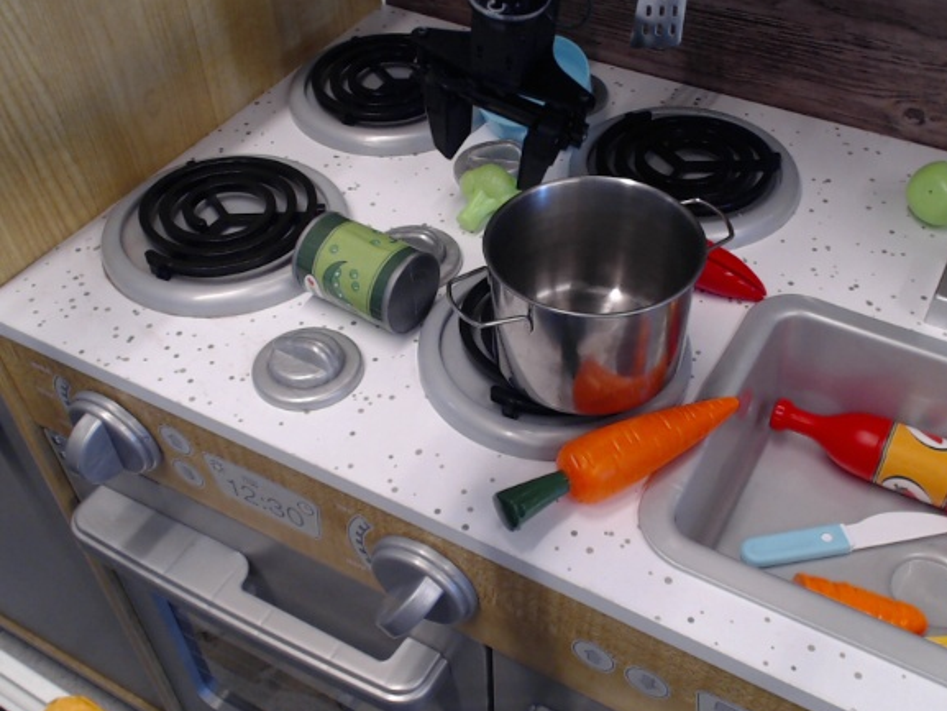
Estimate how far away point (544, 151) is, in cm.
52.1
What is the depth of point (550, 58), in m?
0.516
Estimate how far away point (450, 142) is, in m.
0.559
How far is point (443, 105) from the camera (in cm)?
52.9
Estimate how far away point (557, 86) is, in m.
0.505
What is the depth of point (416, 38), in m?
0.515
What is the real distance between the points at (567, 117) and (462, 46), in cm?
6.5
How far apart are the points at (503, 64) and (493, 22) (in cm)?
3.1
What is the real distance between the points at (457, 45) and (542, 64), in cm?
4.5
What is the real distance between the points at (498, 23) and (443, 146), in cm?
10.4
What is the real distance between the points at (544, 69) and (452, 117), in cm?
6.2
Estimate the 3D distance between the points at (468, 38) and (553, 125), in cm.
6.5
